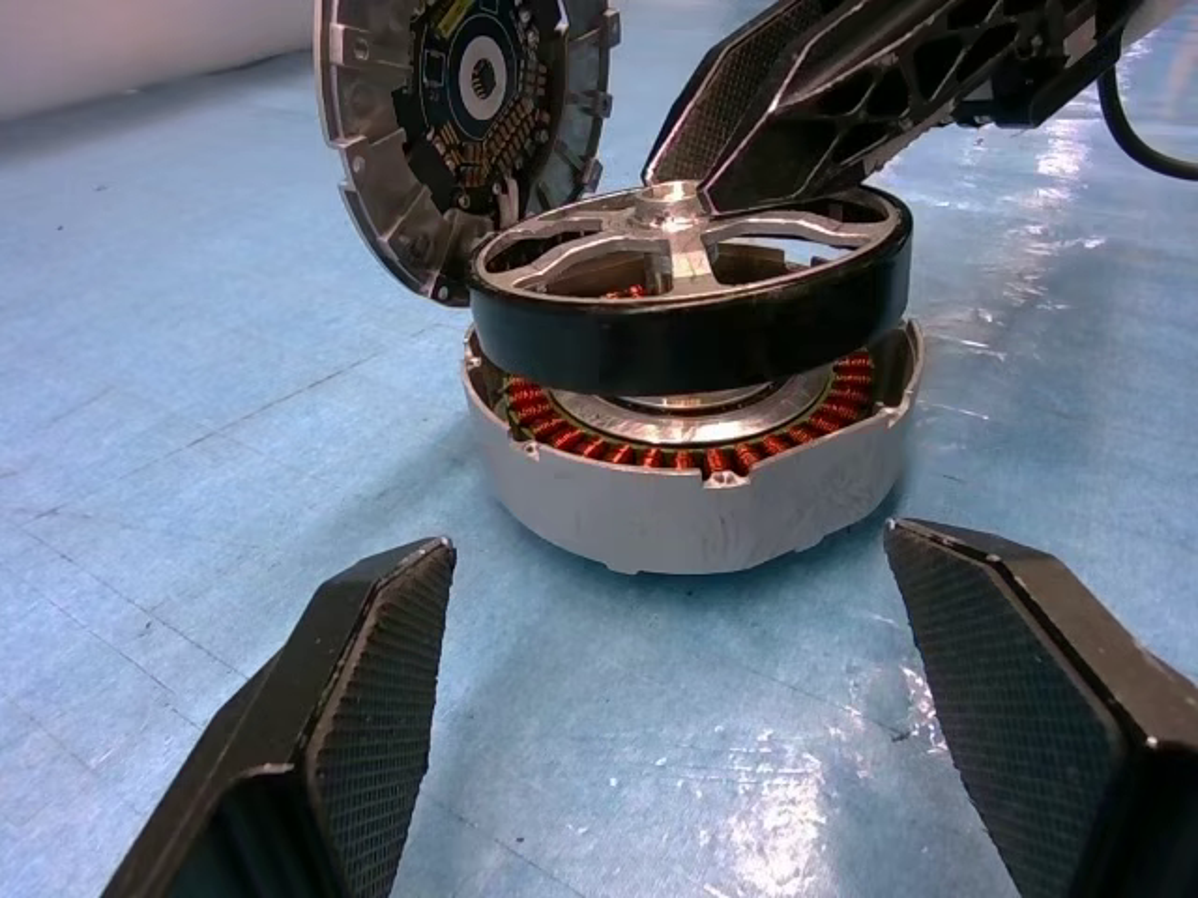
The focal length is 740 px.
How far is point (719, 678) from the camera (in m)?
0.12
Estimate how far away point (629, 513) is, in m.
0.12
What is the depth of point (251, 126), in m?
0.43
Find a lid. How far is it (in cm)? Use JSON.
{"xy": [461, 131], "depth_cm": 14.4}
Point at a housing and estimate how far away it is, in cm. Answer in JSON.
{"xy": [699, 491], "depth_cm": 11.6}
